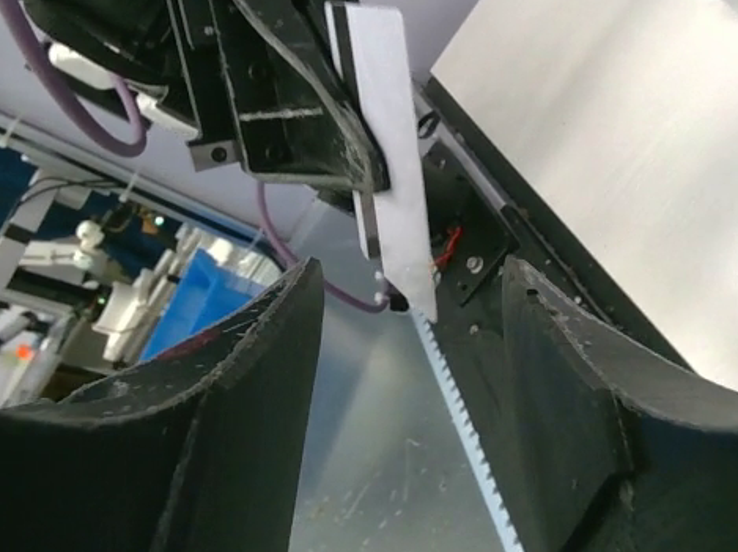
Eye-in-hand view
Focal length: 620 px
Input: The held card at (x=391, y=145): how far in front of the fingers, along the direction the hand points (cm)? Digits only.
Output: 3.8
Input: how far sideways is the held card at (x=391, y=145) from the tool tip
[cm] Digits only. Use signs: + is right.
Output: -0.6
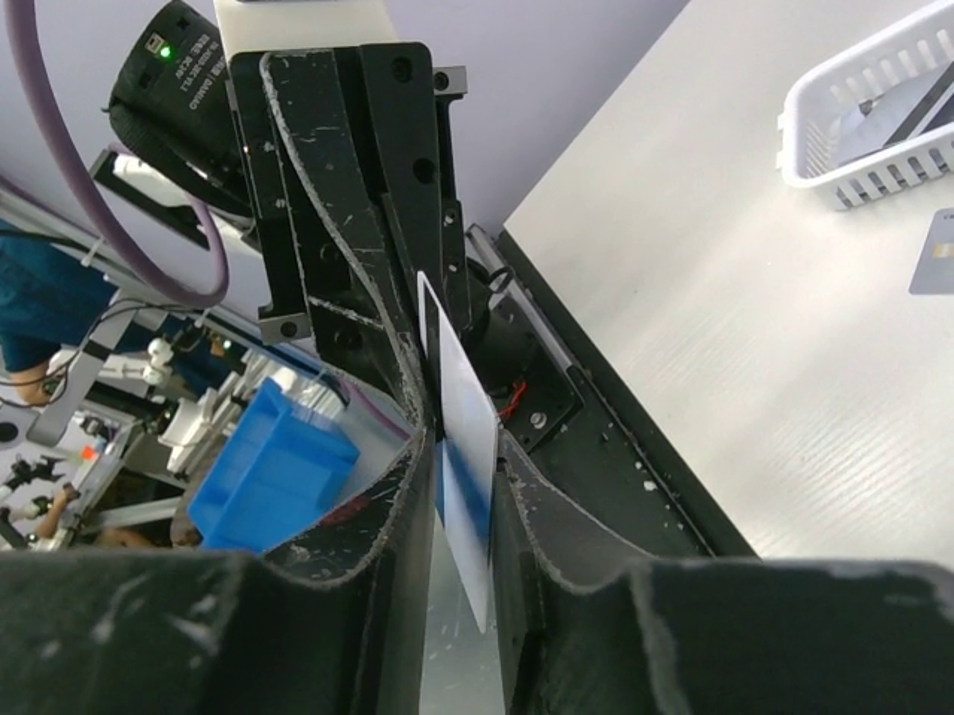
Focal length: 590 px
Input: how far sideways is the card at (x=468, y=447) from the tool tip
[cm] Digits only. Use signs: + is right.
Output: +0.2
